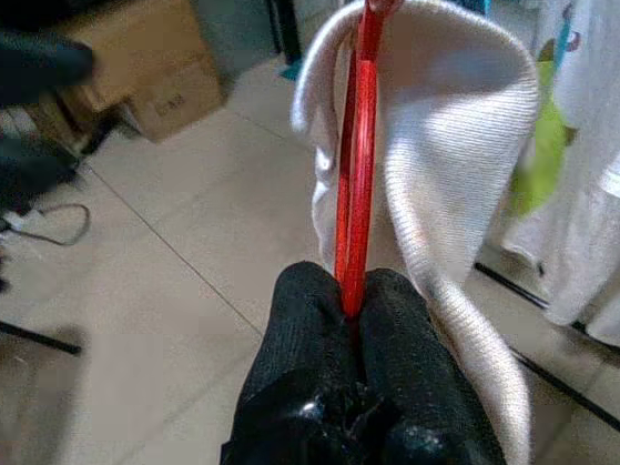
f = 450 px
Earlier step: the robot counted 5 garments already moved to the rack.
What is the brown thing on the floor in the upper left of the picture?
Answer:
A cardboard box
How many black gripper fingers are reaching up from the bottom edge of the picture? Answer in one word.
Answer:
Two
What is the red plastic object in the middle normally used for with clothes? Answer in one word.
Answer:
Hanging
Okay, how far behind the spot at pixel (566, 248) does the spot at pixel (551, 380) sit (millimeters)?
Answer:
189 mm
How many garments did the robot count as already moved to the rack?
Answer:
5 garments
